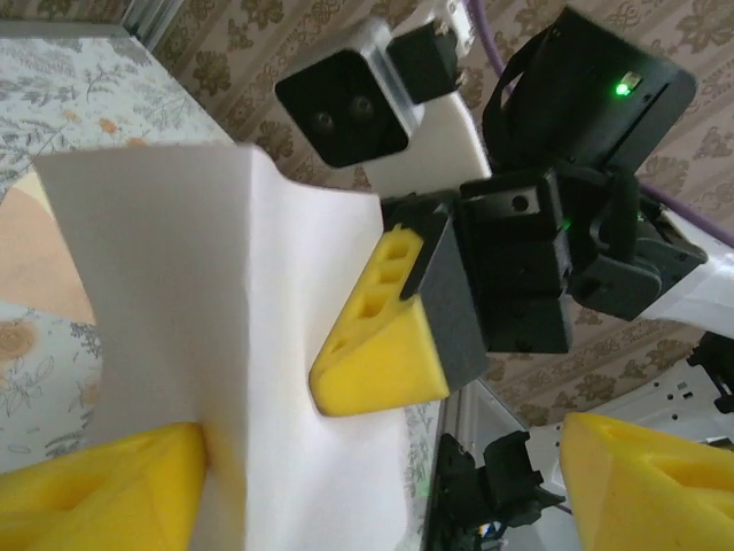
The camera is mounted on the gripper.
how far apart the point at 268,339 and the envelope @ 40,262 The straight-line distance between the point at 268,339 and the envelope @ 40,262 is 14.3 inches.
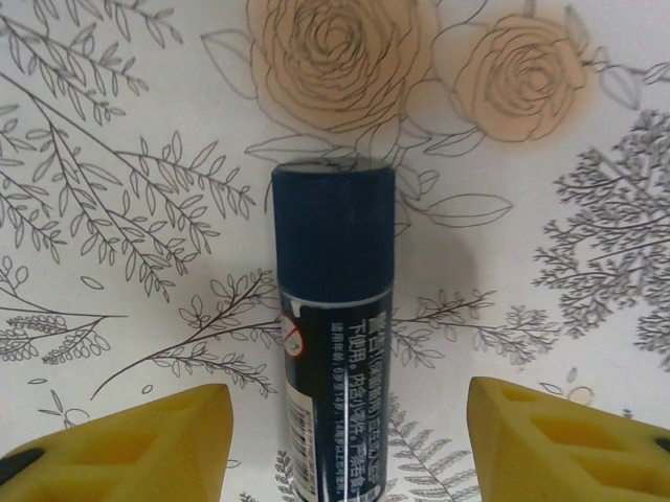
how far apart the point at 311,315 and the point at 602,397 The straight-line distance between the point at 311,315 and the point at 602,397 is 3.8 inches.
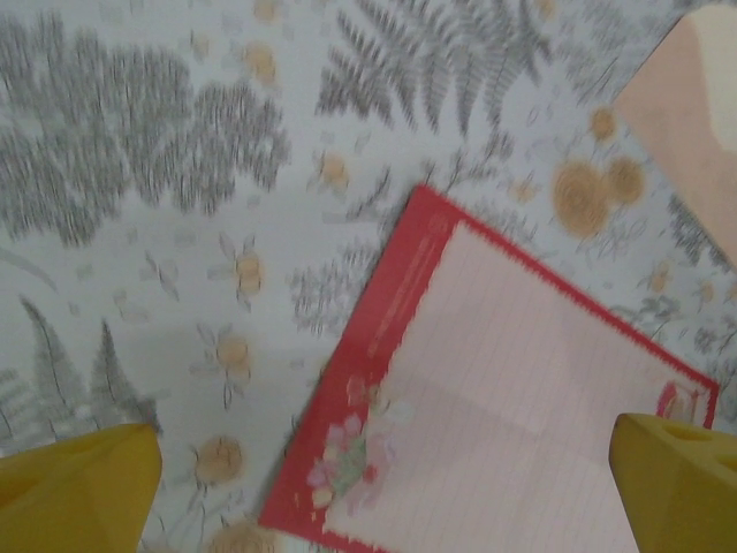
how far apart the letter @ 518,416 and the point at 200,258 The straight-line distance between the letter @ 518,416 and the point at 200,258 is 7.0 inches.
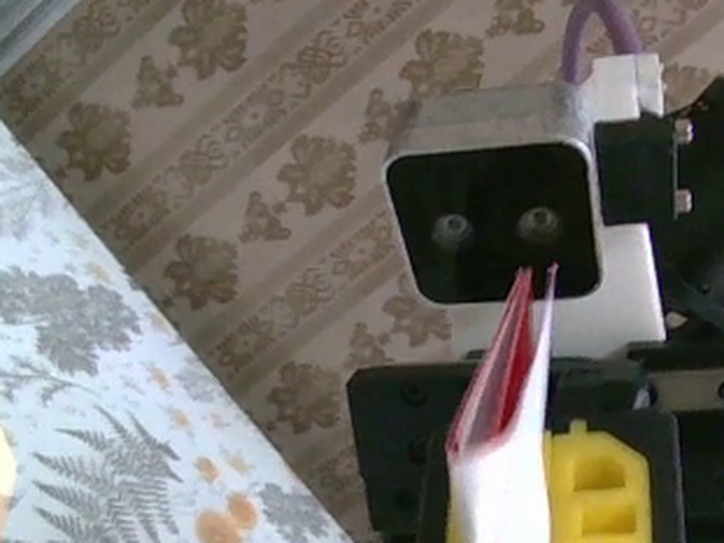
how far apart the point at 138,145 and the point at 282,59 The straight-line distance between the point at 138,145 and the point at 282,59 is 5.8 inches.
